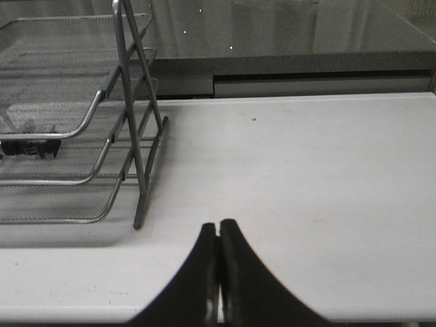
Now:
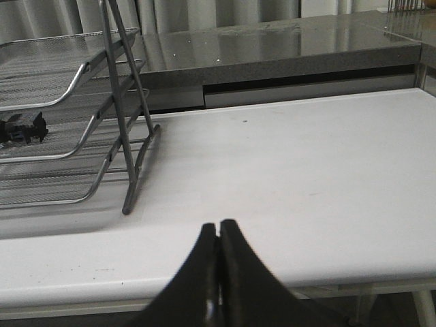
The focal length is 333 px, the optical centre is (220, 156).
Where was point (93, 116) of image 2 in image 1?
[108, 141]
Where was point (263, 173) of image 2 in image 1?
[269, 189]
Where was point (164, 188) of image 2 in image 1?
[173, 199]
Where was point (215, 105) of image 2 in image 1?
[225, 94]
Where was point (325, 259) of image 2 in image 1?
[323, 299]
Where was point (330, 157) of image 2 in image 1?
[336, 174]
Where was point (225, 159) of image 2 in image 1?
[233, 167]
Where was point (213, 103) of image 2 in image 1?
[223, 92]
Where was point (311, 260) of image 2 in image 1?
[310, 300]
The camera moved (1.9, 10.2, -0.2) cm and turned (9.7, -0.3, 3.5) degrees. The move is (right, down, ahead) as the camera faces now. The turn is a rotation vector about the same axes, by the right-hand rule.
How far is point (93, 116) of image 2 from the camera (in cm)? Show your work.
Match in image 1: (108, 141)
Lens distortion: small
Corrected for the turn = (108, 141) rotated by (-9.7, 0.3, -3.5) degrees = (110, 204)
Shift in y = 204 - 116 = 88 px
Pixels from centre = 204 - 156 = 48 px
Depth = (focal length · move down - pixels from centre · move ahead) / shift = (333 · 10.2 - 48 · (-0.2)) / 88 = (3396.6 - (-9.6)) / 88 = 3406.2 / 88 = 38.7 cm
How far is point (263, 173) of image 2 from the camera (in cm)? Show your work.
Match in image 1: (269, 189)
Lens distortion: small
Corrected for the turn = (269, 189) rotated by (-9.7, 0.3, -3.5) degrees = (276, 244)
Shift in y = 244 - 173 = 71 px
Pixels from centre = 244 - 156 = 88 px
Depth = (focal length · move down - pixels from centre · move ahead) / shift = (333 · 10.2 - 88 · (-0.2)) / 71 = (3396.6 - (-17.6)) / 71 = 3414.2 / 71 = 48.1 cm
